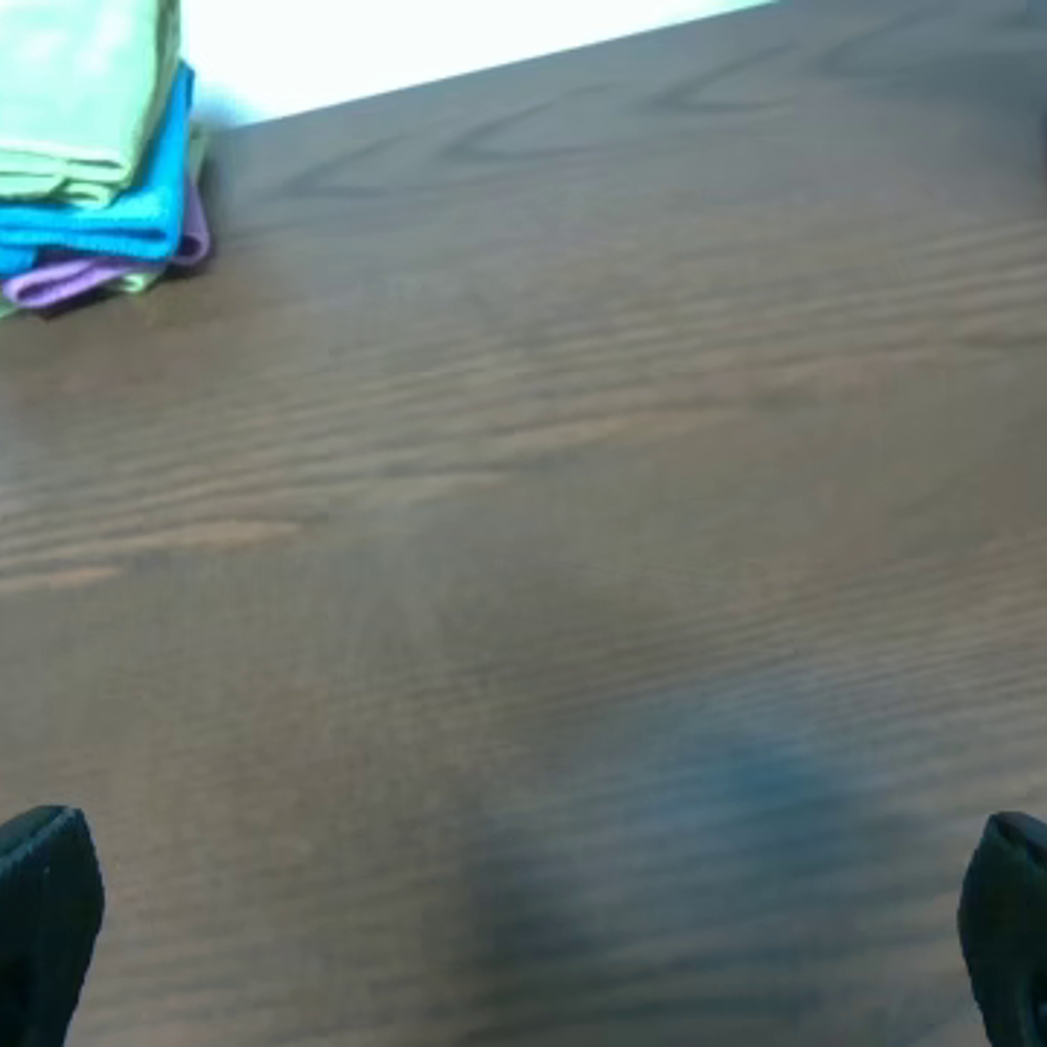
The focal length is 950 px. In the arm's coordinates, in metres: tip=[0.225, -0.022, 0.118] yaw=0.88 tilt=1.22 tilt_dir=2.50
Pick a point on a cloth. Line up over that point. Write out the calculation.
Cloth: pixel (21, 120)
Spot straight below the gripper: below the picture
Error right in the picture ≈ -0.213 m
Error up in the picture ≈ 0.342 m
Picture right, in the arm's axes = (cos(yaw), sin(yaw)) = (cos(0.88), sin(0.88)) = (0.637, 0.771)
Picture up, in the arm's axes = (-sin(yaw), cos(yaw)) = (-0.771, 0.637)
Move = error right · picture right + error up · picture up = -0.213 · (0.637, 0.771) + 0.342 · (-0.771, 0.637) = (-0.399, 0.054) m
Goal = tip + move = (0.225, -0.022) + (-0.399, 0.054) = (-0.174, 0.032) m
Distance to move = √((-0.399)² + 0.054²) = 0.403 m
Lined up to begin with (within 0.02 m)? 0.403 ≥ 0.02, so no
